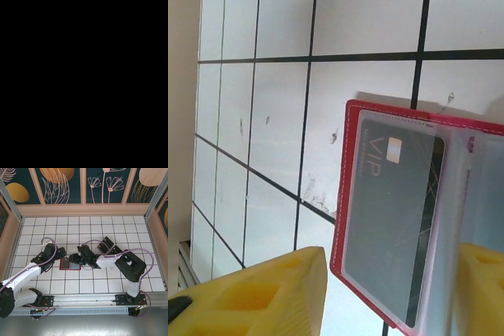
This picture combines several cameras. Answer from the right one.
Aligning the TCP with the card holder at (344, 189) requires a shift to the left.
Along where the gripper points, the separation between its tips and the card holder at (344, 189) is 3.3 inches.
